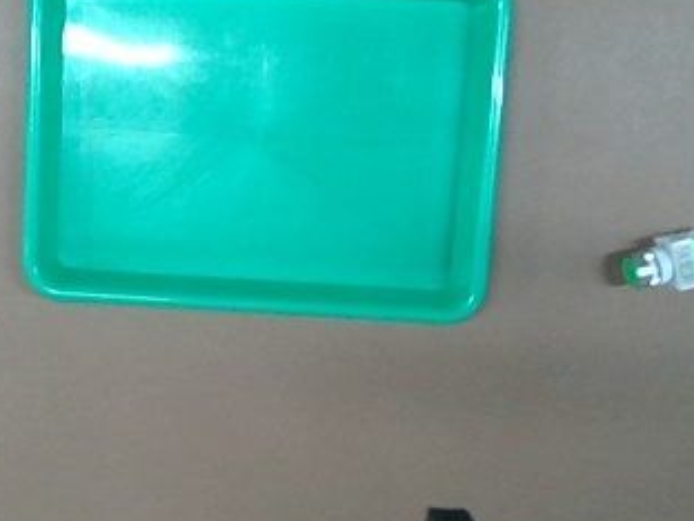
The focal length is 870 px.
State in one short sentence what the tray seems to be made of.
The tray seems to be made of shiny plastic.
For this image, determine the depth of the green tray at [265, 132].
63.2 cm
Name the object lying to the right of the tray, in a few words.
a small whitish device with a green end
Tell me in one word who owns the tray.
Unknown
